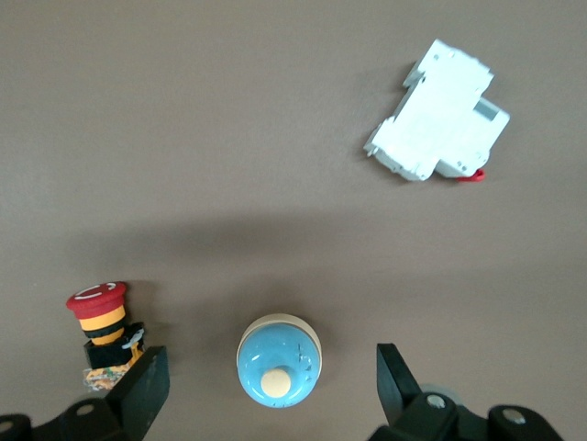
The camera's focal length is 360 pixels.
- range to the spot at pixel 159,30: 9.9 inches
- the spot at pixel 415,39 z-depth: 9.7 inches
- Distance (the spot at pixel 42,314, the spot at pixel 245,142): 8.2 inches
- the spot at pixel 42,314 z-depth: 10.8 inches
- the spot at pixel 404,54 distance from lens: 9.8 inches
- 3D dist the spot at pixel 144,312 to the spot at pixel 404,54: 10.7 inches
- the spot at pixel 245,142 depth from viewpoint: 10.1 inches
